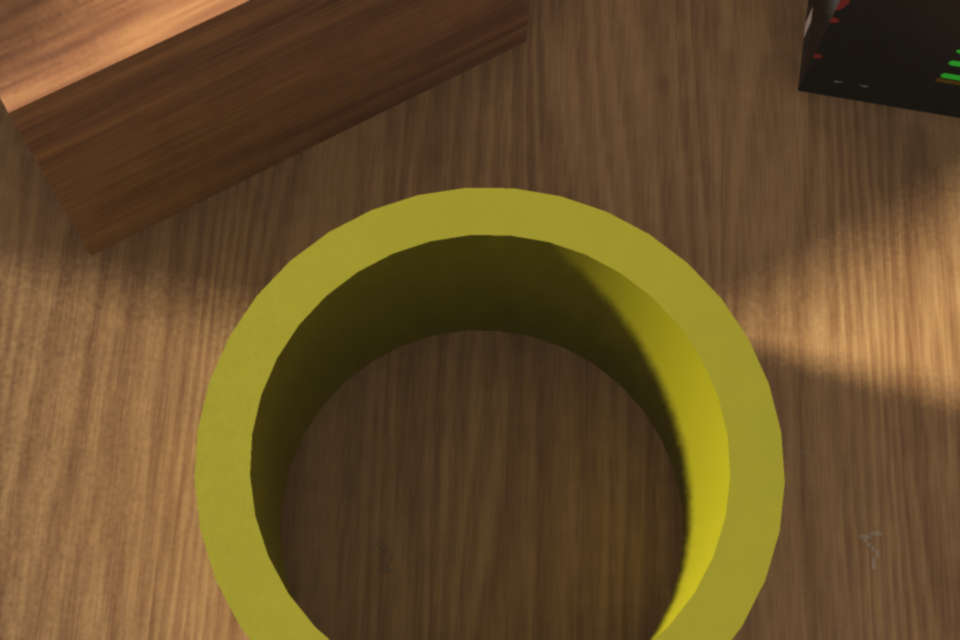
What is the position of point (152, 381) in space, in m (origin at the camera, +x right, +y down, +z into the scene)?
(-0.063, 0.012, 0.289)

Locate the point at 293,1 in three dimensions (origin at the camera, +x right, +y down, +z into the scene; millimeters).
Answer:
(-32, -55, 256)

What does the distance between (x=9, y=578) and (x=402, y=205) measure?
0.337ft

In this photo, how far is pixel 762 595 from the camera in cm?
27.8

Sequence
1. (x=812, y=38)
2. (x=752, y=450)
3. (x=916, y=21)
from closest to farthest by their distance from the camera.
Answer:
(x=752, y=450), (x=916, y=21), (x=812, y=38)

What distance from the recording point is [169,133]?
0.27 m

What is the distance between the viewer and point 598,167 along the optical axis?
1.007 feet

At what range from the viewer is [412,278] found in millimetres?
261

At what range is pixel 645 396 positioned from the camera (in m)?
0.28

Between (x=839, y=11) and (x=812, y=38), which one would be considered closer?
(x=839, y=11)

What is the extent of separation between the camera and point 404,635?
27.4 centimetres

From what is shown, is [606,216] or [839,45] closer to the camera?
[606,216]

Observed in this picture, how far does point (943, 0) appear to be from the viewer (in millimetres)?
274

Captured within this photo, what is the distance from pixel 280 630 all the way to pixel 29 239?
113 millimetres

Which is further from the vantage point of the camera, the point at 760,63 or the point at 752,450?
the point at 760,63

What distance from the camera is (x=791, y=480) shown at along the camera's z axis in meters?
0.28

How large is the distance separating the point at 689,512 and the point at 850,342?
0.05 metres

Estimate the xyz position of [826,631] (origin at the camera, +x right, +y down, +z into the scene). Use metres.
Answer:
(0.064, 0.058, 0.276)

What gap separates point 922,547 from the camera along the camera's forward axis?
0.28 m

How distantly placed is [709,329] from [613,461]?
50 millimetres

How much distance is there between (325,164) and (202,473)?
0.301ft

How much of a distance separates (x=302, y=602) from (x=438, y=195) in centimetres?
8.1

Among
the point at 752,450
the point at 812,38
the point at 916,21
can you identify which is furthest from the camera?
the point at 812,38
